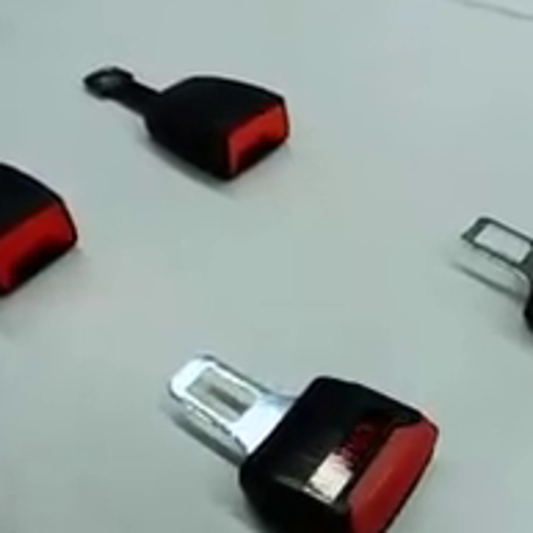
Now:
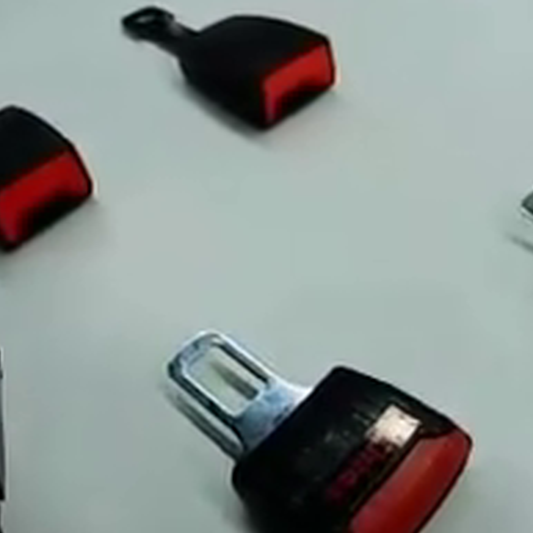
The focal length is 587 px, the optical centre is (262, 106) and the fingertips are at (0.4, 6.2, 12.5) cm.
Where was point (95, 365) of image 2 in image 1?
[98, 393]
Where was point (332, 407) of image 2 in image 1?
[318, 411]
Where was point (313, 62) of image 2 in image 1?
[270, 119]
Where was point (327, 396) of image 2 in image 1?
[312, 402]
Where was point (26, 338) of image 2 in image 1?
[29, 373]
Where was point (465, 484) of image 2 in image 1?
[435, 465]
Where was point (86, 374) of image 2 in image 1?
[91, 401]
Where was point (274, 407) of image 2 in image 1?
[266, 416]
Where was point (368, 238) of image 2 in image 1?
[329, 272]
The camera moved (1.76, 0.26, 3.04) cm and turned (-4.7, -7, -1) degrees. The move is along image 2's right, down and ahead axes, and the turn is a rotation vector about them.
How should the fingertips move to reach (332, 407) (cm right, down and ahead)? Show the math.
In image 1: (318, 411)
Lens distortion: significant, but it mostly cancels in the depth
With the camera's turn undone = (318, 411) rotated by (4.7, 7, 1) degrees = (383, 359)
Disparity in x = 383 − 332 = 51 px
Pixels from centre = 383 − 262 = 121 px
Depth = (focal length × move right − pixels from centre × move ahead) / disparity = (587 × 1.76 − 121 × 3.04) / 51 = (1033.12 − 367.84) / 51 = 665.28 / 51 = 13.0 cm
Right of the camera ≈ 1.7 cm
Down from the camera ≈ 7.4 cm
Offset = (right, down, depth) − fingertips = (1.7, 7.4, 13.0) − (0.4, 6.2, 12.5) = (1.3, 1.2, 0.5) cm
Between the fingers? maybe
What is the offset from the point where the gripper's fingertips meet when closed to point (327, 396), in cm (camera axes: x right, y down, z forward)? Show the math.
In image 1: (312, 402)
Lens distortion: significant, but it mostly cancels in the depth
With the camera's turn undone = (312, 402) rotated by (4.7, 7, 1) degrees = (377, 350)
Disparity in x = 377 − 327 = 50 px
Pixels from centre = 377 − 262 = 115 px
Depth = (focal length × move right − pixels from centre × move ahead) / disparity = (587 × 1.76 − 115 × 3.04) / 50 = (1033.12 − 349.6) / 50 = 683.52 / 50 = 13.7 cm
Right of the camera ≈ 1.7 cm
Down from the camera ≈ 7.5 cm
Offset = (right, down, depth) − fingertips = (1.7, 7.5, 13.7) − (0.4, 6.2, 12.5) = (1.3, 1.3, 1.2) cm
Between the fingers? maybe
